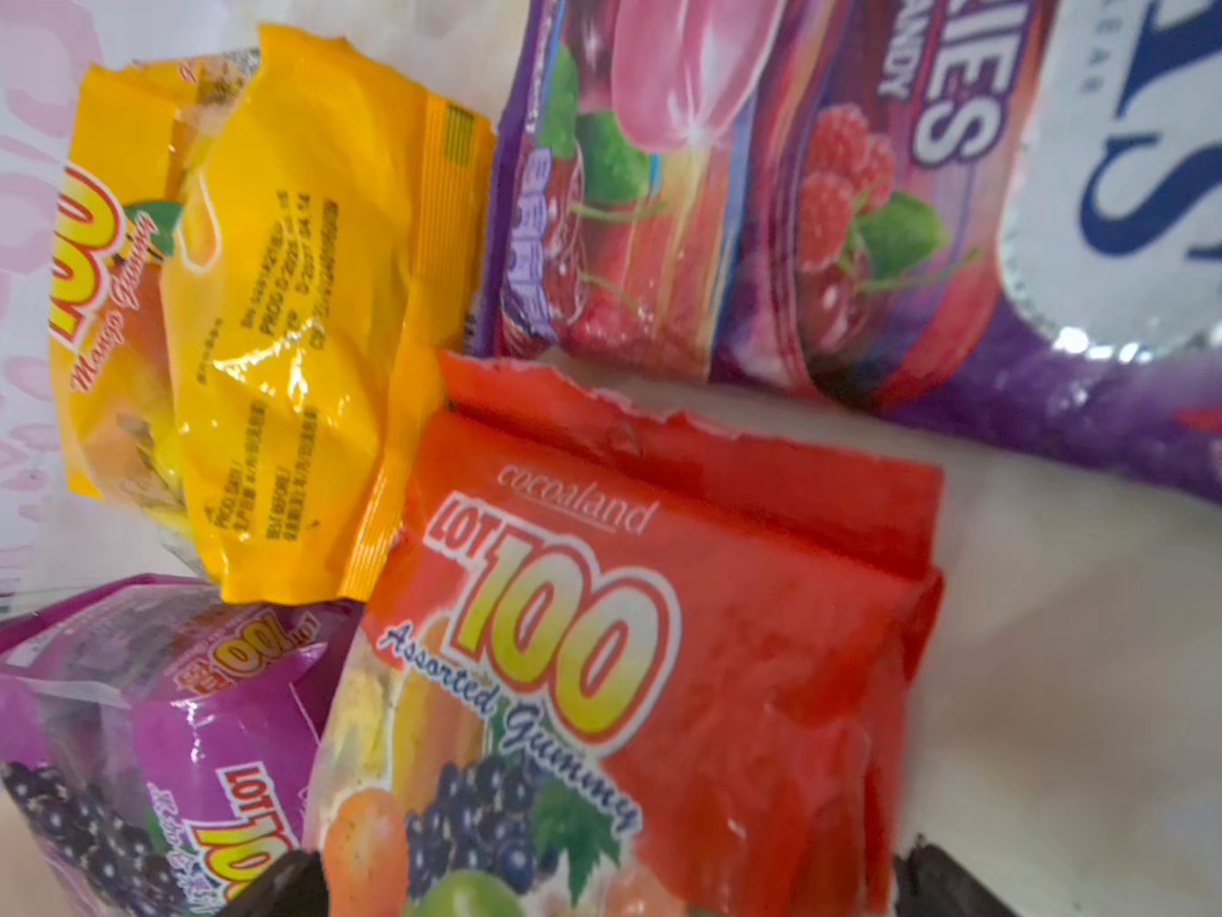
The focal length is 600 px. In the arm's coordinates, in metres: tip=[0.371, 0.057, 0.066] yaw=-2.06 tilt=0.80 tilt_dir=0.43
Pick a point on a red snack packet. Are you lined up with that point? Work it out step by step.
Red snack packet: at (603, 797)
Spot straight below the gripper: (604, 882)
Error right in the image ≈ -0.003 m
Error up in the image ≈ 0.011 m
Image right, in the arm's axes = (cos(yaw), sin(yaw)) = (cos(-2.06), sin(-2.06)) = (-0.470, -0.883)
Image up, in the arm's axes = (-sin(yaw), cos(yaw)) = (0.883, -0.470)
Move = error right · image right + error up · image up = -0.003 · (-0.470, -0.883) + 0.011 · (0.883, -0.470) = (0.011, -0.003) m
Target = tip + move = (0.371, 0.057) + (0.011, -0.003) = (0.382, 0.054) m
Distance to move = √(0.011² + (-0.003)²) = 0.011 m
Lined up (within 0.02 m)? 0.011 < 0.02, so yes
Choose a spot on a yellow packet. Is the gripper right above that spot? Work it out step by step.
Yellow packet: at (322, 271)
Spot straight below the gripper: (604, 882)
Error right in the image ≈ -0.077 m
Error up in the image ≈ 0.107 m
Image right, in the arm's axes = (cos(yaw), sin(yaw)) = (cos(-2.06), sin(-2.06)) = (-0.470, -0.883)
Image up, in the arm's axes = (-sin(yaw), cos(yaw)) = (0.883, -0.470)
Move = error right · image right + error up · image up = -0.077 · (-0.470, -0.883) + 0.107 · (0.883, -0.470) = (0.131, 0.018) m
Target = tip + move = (0.371, 0.057) + (0.131, 0.018) = (0.502, 0.075) m
Distance to move = √(0.131² + 0.018²) = 0.132 m
Lined up (within 0.02 m)? 0.132 ≥ 0.02, so no
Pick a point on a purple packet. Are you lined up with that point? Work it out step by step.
Purple packet: at (149, 696)
Spot straight below the gripper: (604, 882)
Error right in the image ≈ -0.156 m
Error up in the image ≈ 0.006 m
Image right, in the arm's axes = (cos(yaw), sin(yaw)) = (cos(-2.06), sin(-2.06)) = (-0.470, -0.883)
Image up, in the arm's axes = (-sin(yaw), cos(yaw)) = (0.883, -0.470)
Move = error right · image right + error up · image up = -0.156 · (-0.470, -0.883) + 0.006 · (0.883, -0.470) = (0.079, 0.135) m
Target = tip + move = (0.371, 0.057) + (0.079, 0.135) = (0.450, 0.192) m
Distance to move = √(0.079² + 0.135²) = 0.156 m
Lined up (within 0.02 m)? 0.156 ≥ 0.02, so no
